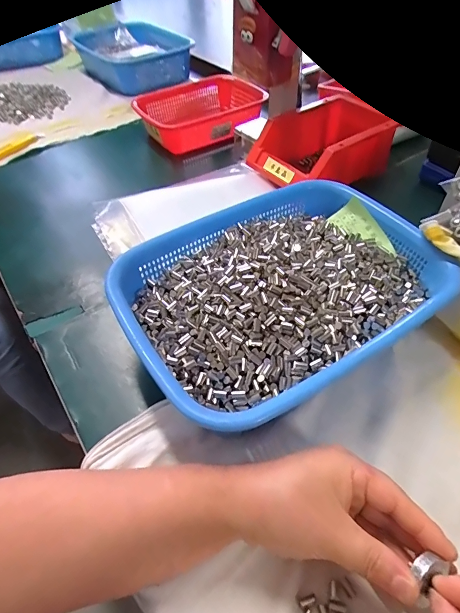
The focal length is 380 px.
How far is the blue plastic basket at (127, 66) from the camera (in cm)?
85.0
